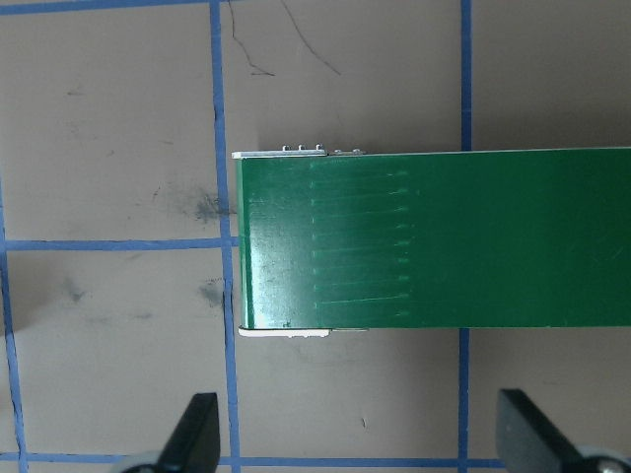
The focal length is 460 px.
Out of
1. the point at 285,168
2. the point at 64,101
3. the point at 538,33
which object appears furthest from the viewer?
the point at 64,101

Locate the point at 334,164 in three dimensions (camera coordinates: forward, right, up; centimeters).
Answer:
(38.8, 1.3, 6.1)

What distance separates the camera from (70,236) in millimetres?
478

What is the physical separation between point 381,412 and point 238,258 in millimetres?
220

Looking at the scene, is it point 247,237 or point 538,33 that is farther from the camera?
point 538,33

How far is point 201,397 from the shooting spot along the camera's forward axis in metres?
0.141

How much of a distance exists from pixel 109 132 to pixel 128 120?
23mm

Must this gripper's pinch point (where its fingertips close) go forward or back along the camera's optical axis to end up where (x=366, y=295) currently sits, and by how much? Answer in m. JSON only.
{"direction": "forward", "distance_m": 0.237}

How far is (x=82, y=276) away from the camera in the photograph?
1.581 feet

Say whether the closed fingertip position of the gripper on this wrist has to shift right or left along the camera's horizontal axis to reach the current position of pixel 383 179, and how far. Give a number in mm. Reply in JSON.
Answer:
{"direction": "right", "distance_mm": 42}

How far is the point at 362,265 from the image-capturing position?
396mm

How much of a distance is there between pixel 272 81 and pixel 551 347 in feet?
1.273

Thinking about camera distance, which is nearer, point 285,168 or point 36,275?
point 285,168

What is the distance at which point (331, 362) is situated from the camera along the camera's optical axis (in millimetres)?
476

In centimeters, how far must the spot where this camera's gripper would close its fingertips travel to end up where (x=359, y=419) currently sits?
34.9

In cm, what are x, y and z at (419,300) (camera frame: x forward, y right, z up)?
(39.6, 8.7, -5.6)

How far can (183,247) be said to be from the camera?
1.552 feet

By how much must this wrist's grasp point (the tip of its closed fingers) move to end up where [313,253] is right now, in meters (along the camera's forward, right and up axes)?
(0.236, -0.018, 0.043)

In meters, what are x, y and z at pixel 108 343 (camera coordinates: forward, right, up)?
(0.488, -0.226, -0.116)

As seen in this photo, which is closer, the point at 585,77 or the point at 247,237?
the point at 247,237

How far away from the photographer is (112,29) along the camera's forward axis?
454mm

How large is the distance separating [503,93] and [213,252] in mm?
328

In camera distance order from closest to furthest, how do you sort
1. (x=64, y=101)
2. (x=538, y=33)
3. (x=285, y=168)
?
1. (x=285, y=168)
2. (x=538, y=33)
3. (x=64, y=101)

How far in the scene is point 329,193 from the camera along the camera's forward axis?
1.284 ft

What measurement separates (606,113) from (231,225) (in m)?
0.383

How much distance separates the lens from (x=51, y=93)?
0.464 m

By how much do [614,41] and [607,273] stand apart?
0.223 meters
